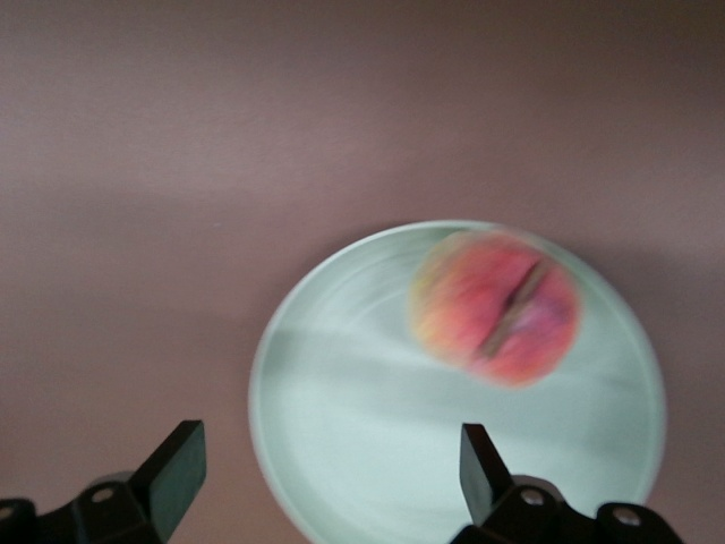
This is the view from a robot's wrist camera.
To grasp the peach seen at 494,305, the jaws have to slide right.
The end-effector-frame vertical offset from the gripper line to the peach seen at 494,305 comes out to 40 mm up.
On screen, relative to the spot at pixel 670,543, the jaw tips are higher.
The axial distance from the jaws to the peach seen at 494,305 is 44 mm.
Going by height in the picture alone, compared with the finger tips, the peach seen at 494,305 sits higher.
